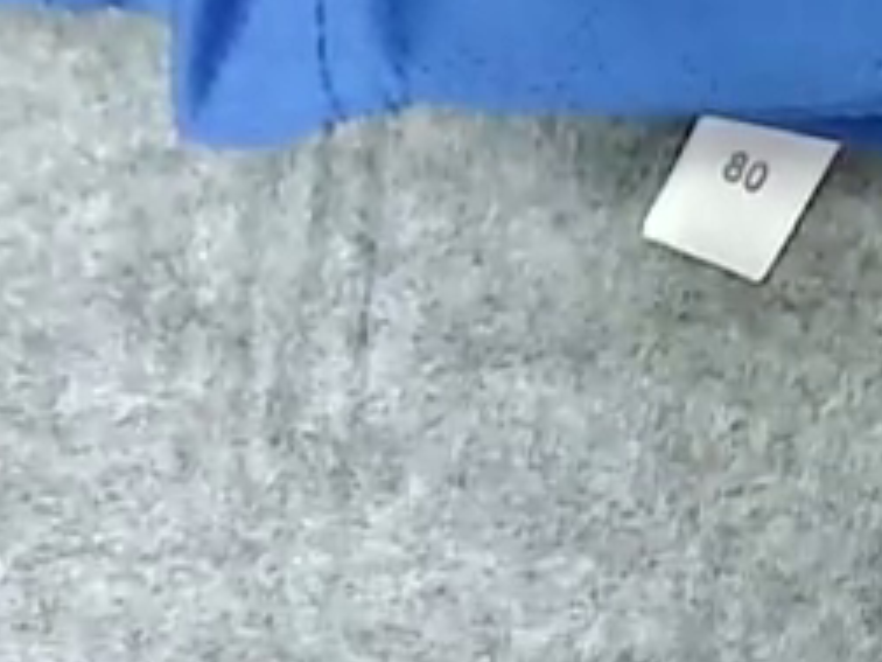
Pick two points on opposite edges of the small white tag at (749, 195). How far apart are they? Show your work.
Physical size: about 1.4 cm
Edge pixels: (677, 157), (795, 220)
Size in the image = sqrt((795 - 677)^2 + (220 - 157)^2) = 134 px
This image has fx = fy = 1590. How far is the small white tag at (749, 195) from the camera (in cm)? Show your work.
Distance = focal length * physical size / size in the image = 1590 * 1.4 / 134 = 16.6 cm
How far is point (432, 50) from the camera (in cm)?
12.7
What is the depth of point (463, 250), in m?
0.160
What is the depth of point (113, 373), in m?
0.165
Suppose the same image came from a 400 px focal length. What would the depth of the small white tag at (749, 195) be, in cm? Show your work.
Distance = focal length * physical size / size in the image = 400 * 1.4 / 134 = 4.2 cm
